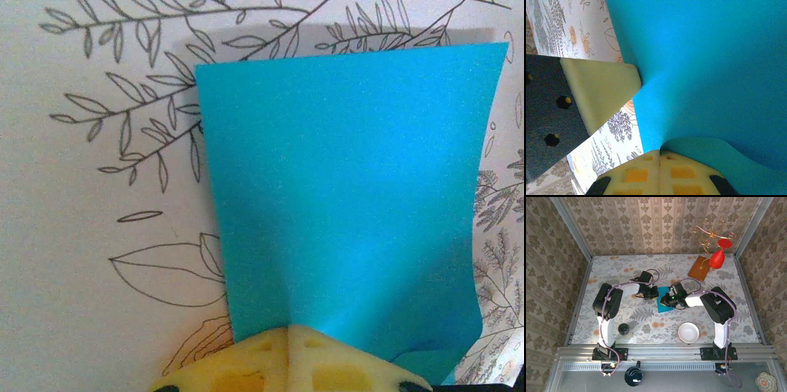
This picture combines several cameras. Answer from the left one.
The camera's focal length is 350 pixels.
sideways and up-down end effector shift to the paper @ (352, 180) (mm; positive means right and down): 16, -42
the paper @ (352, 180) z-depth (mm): 87
